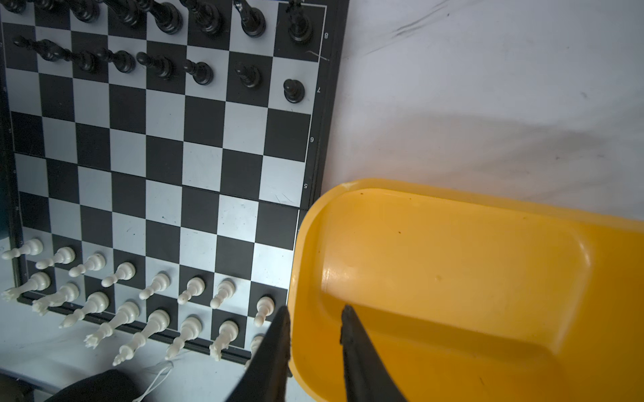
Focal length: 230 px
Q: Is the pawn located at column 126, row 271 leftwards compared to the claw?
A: yes
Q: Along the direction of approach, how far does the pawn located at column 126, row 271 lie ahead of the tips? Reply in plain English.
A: The remaining forward travel before the fingers are even with the pawn located at column 126, row 271 is 10.0 centimetres.
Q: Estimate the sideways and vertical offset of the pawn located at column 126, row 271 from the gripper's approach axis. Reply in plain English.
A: In the gripper's frame, pointing the fingers straight at the pawn located at column 126, row 271 calls for a shift of 17.7 centimetres to the left and 7.4 centimetres down.
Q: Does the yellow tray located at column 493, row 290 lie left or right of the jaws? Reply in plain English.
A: The yellow tray located at column 493, row 290 lies to the gripper's right.
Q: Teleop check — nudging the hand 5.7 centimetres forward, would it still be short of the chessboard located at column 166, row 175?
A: yes
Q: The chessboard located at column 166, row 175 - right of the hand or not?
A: no
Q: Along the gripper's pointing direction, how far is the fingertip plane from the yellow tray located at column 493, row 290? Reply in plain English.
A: The remaining forward travel before the fingers are even with the yellow tray located at column 493, row 290 is 7.5 centimetres.
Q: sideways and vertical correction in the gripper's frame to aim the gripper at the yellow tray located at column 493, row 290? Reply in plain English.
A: To center the yellow tray located at column 493, row 290 on the tool axis, the gripper moves 15.9 centimetres to the right and 7.5 centimetres down.
